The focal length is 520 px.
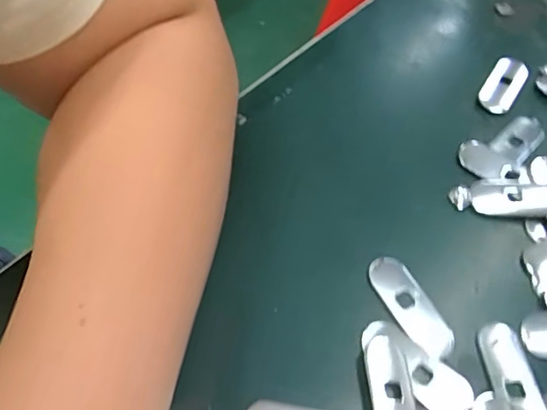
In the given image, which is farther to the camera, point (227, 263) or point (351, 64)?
point (351, 64)

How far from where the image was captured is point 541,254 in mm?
255

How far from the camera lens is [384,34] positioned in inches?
13.39

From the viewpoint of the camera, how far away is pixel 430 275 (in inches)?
9.69

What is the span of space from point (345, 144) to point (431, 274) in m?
0.085

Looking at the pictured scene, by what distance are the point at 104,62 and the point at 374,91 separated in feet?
0.537

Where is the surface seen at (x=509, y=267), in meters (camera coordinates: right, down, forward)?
(0.113, 0.030, 0.252)

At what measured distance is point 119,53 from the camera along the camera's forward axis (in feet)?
0.670

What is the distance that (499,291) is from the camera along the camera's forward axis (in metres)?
0.245

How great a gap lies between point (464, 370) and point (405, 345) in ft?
0.086

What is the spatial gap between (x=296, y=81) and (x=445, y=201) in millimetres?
111

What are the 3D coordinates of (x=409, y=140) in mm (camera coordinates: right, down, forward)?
(76, -36, 293)

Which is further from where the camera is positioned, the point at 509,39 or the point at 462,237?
the point at 509,39

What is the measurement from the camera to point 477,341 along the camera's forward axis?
0.753 ft

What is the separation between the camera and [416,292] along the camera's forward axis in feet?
0.790

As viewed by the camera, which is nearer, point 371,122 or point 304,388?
point 304,388

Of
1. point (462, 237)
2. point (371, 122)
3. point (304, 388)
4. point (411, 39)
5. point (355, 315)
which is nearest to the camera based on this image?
point (304, 388)

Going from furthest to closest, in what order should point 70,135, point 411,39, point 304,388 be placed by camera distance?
point 411,39
point 304,388
point 70,135

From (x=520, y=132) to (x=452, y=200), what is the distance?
6.8 cm

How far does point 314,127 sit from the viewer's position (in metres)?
0.294

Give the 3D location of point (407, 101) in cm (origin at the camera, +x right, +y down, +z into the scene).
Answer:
(7.8, -6.1, 30.6)

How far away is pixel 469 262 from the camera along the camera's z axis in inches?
9.93

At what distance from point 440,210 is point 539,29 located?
0.180 meters
